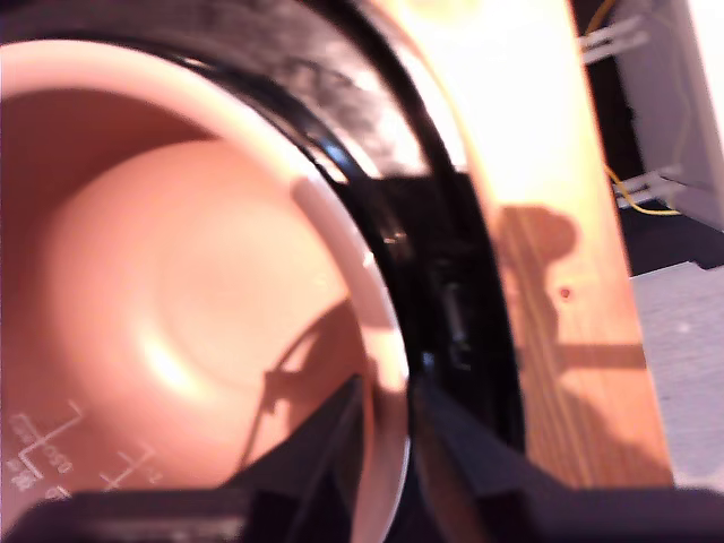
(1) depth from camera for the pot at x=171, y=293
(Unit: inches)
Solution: ~7.5 inches
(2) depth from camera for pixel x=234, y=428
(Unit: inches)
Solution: ~7.5 inches
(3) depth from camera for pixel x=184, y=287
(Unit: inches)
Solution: ~7.4 inches
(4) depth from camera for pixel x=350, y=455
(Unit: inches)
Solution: ~4.2 inches
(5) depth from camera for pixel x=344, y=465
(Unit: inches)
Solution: ~4.0 inches
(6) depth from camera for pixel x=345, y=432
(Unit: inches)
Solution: ~4.0 inches
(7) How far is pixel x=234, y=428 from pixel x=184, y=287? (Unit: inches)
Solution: ~2.2 inches
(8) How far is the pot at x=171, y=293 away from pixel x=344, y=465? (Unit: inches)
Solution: ~4.5 inches
